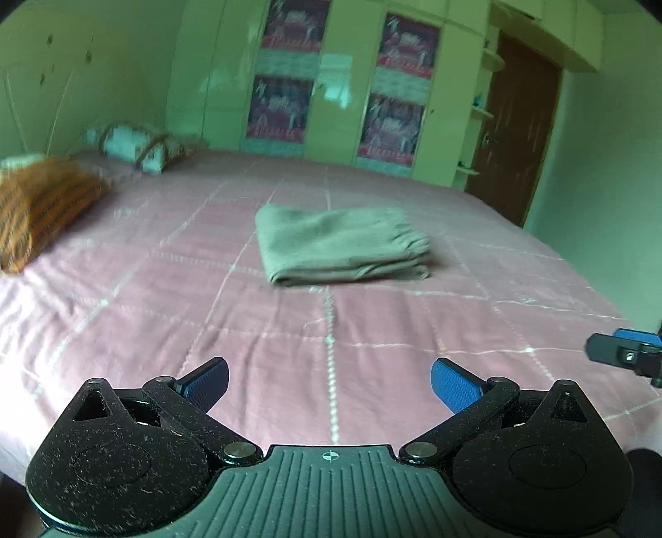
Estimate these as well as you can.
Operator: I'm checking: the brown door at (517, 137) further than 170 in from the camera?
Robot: nope
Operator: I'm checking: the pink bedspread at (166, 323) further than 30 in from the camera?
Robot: nope
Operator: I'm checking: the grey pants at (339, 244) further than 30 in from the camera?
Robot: nope
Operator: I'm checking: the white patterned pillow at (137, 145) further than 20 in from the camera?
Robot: yep
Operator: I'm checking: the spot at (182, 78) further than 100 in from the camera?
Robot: nope
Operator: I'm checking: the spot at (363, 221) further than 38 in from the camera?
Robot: nope
